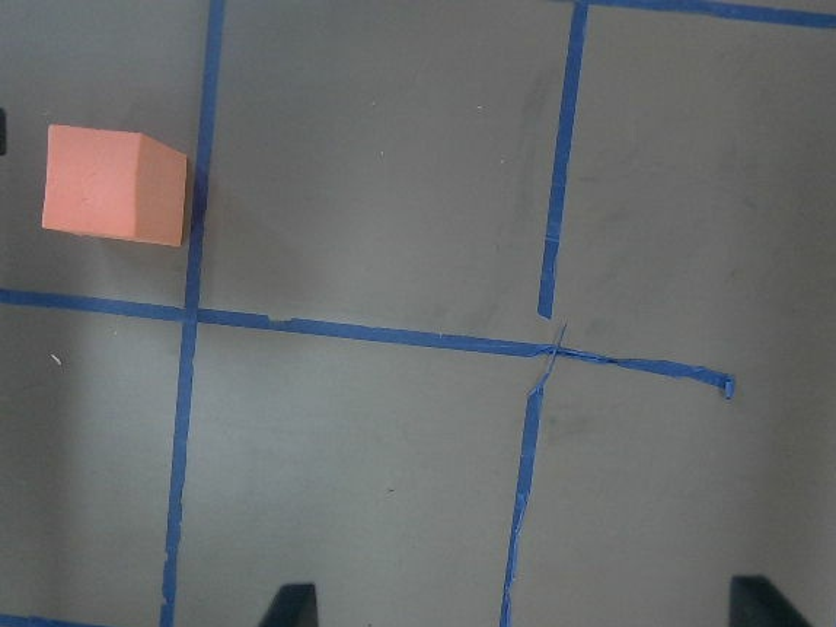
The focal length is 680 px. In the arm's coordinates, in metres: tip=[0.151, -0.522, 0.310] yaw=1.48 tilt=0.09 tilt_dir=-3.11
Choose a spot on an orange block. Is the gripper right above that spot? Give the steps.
Orange block: at (114, 182)
Where the gripper would land: (496, 426)
Gap right in the picture: about -0.225 m
Gap up in the picture: about 0.159 m
Picture right, in the arm's axes = (cos(yaw), sin(yaw)) = (cos(1.48), sin(1.48)) = (0.091, 0.996)
Picture up, in the arm's axes = (-sin(yaw), cos(yaw)) = (-0.996, 0.091)
Move = gap right * picture right + gap up * picture up = -0.225 * (0.091, 0.996) + 0.159 * (-0.996, 0.091) = (-0.179, -0.210) m
New position = tip + move = (0.151, -0.522) + (-0.179, -0.210) = (-0.028, -0.732) m
Length of the move = sqrt((-0.179)^2 + (-0.210)^2) = 0.276 m
Lined up (within 0.02 m)? 0.276 >= 0.02, so no
